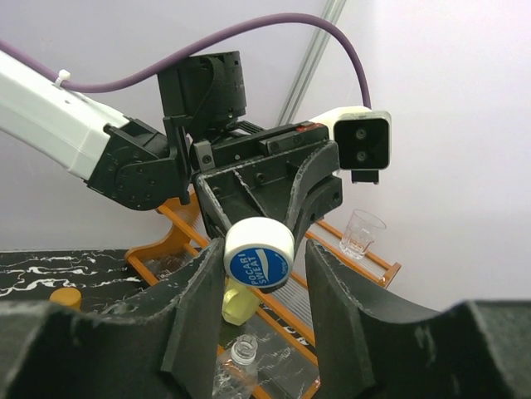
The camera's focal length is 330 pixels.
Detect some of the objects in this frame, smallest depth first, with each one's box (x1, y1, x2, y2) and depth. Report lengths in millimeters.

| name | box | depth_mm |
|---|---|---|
| clear plastic bottle | [212, 335, 257, 399] | 407 |
| orange bottle cap | [49, 288, 81, 310] | 467 |
| clear drinking glass | [339, 209, 387, 260] | 561 |
| yellow plastic bottle | [222, 278, 261, 326] | 656 |
| wooden rack | [125, 194, 401, 399] | 860 |

